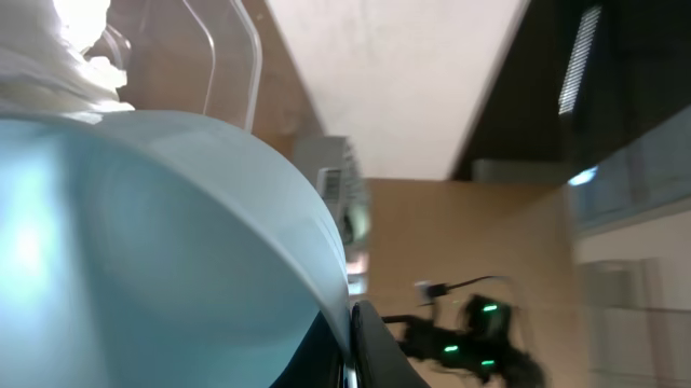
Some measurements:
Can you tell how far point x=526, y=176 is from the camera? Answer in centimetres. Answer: 118
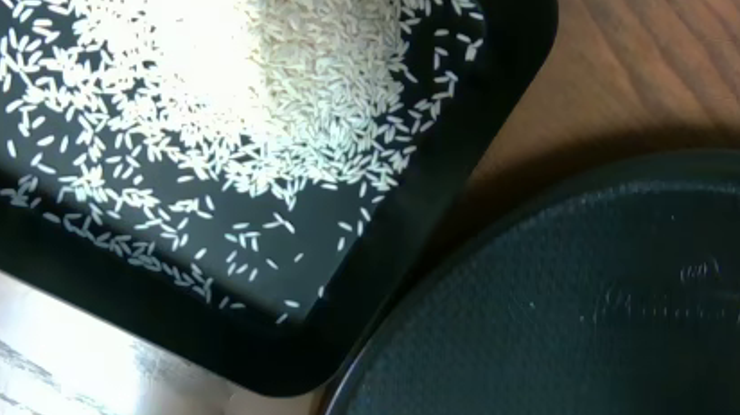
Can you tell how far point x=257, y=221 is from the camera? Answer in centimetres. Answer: 24
